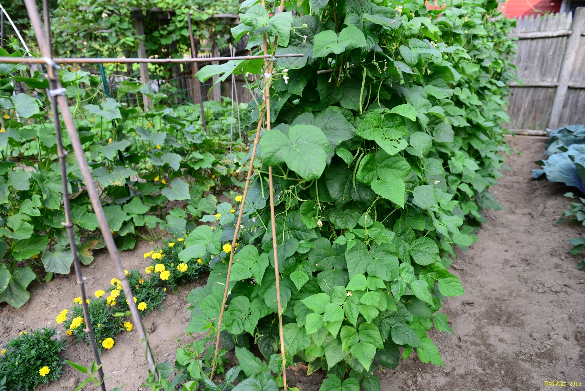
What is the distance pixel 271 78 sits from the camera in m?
1.30

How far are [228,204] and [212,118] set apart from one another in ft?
13.3

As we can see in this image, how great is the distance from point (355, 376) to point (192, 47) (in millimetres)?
3718

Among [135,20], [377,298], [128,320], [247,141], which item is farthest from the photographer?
[135,20]

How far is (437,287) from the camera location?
2.12 m

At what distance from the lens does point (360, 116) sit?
4.85 feet

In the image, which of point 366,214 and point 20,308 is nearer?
point 366,214

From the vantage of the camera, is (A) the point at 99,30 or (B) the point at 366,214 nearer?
(B) the point at 366,214

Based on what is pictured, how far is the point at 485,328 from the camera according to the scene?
2.34 metres

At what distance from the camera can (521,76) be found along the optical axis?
7.45 metres

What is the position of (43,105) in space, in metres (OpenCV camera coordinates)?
(-1.83, -0.66, 2.41)

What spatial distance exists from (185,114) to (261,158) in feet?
13.2

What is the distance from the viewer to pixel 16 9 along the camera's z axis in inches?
426

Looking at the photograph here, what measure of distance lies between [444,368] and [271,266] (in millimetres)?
1324

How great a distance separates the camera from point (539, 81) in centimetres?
721

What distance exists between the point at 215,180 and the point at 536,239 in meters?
3.47

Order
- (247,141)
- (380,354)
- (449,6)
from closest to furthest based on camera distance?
(380,354), (449,6), (247,141)

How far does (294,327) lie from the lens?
1.50 m

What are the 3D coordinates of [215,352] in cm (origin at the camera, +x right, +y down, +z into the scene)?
(-37, 76, 159)

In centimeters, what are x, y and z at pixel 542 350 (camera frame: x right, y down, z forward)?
(162, 100, 212)

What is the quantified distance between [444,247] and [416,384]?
2.67 ft

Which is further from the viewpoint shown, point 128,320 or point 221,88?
point 221,88

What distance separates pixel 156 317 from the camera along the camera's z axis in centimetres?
228
